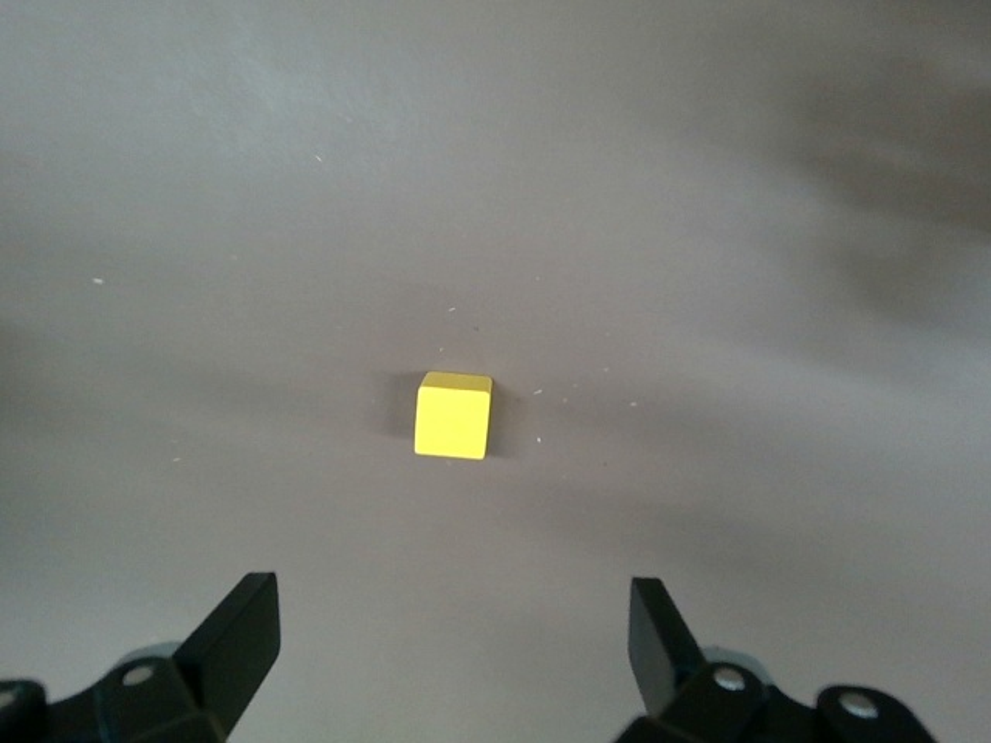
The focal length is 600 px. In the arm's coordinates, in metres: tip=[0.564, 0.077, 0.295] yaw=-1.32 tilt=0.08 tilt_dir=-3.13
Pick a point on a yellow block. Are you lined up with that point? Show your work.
Yellow block: pixel (452, 401)
Spot straight below the gripper: (487, 385)
Offset right in the image ≈ -0.024 m
Offset up in the image ≈ -0.008 m
Image right, in the arm's axes = (cos(yaw), sin(yaw)) = (cos(-1.32), sin(-1.32)) = (0.248, -0.969)
Image up, in the arm's axes = (-sin(yaw), cos(yaw)) = (0.969, 0.248)
Move = offset right · image right + offset up · image up = -0.024 · (0.248, -0.969) + (-0.008) · (0.969, 0.248) = (-0.014, 0.021) m
New position = tip + move = (0.564, 0.077) + (-0.014, 0.021) = (0.550, 0.098) m
Distance to move = √((-0.014)² + 0.021²) = 0.025 m
Lined up (within 0.02 m)? 0.025 ≥ 0.02, so no
